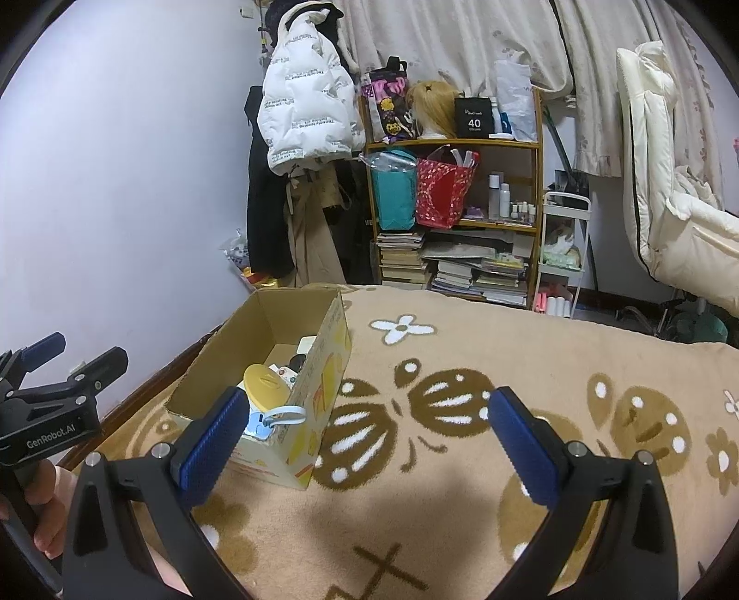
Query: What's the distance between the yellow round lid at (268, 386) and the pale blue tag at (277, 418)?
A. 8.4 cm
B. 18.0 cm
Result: A
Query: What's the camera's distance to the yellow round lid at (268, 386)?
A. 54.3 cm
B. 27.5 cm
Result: B
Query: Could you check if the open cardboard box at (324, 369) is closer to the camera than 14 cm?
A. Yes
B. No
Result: B
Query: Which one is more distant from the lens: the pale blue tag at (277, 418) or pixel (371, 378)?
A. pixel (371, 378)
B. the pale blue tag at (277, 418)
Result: A
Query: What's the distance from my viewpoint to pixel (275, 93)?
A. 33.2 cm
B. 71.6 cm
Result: B
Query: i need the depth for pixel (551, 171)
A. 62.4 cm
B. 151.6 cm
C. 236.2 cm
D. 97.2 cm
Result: D
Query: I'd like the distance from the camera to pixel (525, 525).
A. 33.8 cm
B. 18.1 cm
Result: B
